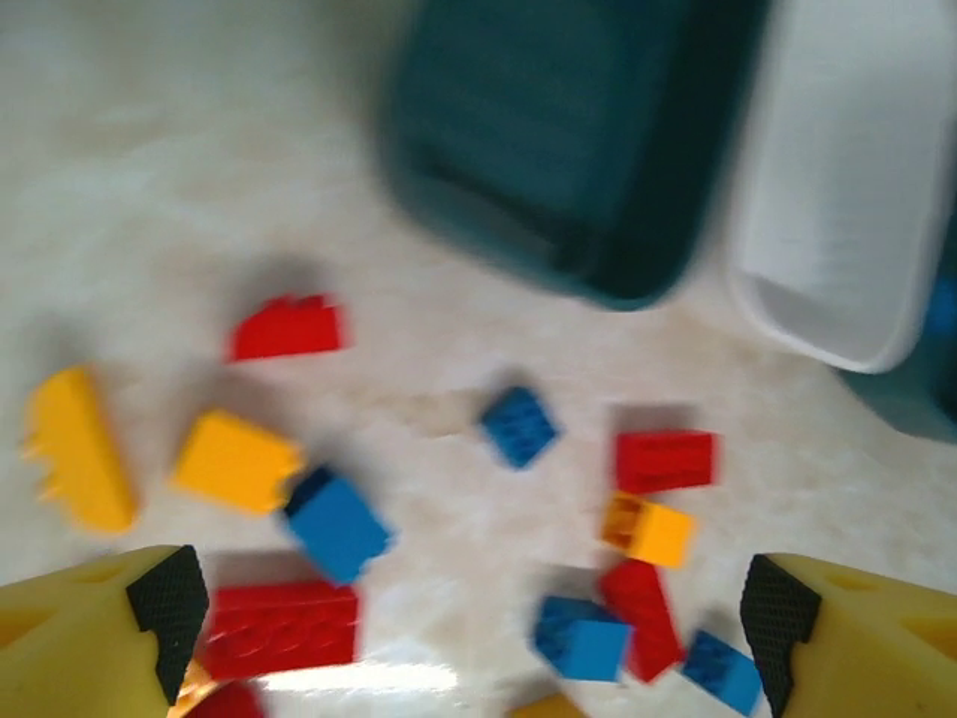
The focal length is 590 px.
Trimming the image from the bottom edge upward, which of the yellow-orange lego near x=68, y=427 or the red lego near x=287, y=627 stays visible longer? the yellow-orange lego
If the camera swivels sideways, in which direction, right or left, is the red lego near x=287, y=627 lost before it is ever centred? right
In this photo, which way should my eyes move to go from the red lego near x=287, y=627 to the yellow-orange lego near x=68, y=427, right or left? left
